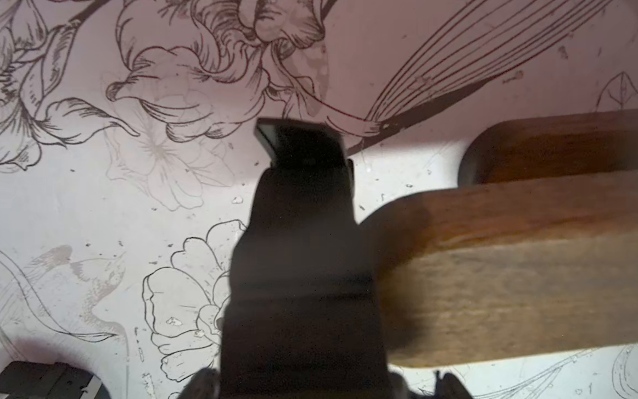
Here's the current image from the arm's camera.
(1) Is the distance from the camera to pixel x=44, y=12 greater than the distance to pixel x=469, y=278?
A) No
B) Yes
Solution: B
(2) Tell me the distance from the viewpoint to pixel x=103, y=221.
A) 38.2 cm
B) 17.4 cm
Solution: B
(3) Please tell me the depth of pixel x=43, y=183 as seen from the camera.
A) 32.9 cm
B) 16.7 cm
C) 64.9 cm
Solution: B
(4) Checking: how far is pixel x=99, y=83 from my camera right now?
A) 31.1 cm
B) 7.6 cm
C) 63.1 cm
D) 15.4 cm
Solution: D
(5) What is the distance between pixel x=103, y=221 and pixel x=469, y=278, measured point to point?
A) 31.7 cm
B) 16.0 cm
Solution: B
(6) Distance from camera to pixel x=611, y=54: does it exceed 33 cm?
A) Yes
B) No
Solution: B
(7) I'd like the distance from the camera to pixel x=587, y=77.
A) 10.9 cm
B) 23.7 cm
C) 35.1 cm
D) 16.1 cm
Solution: D
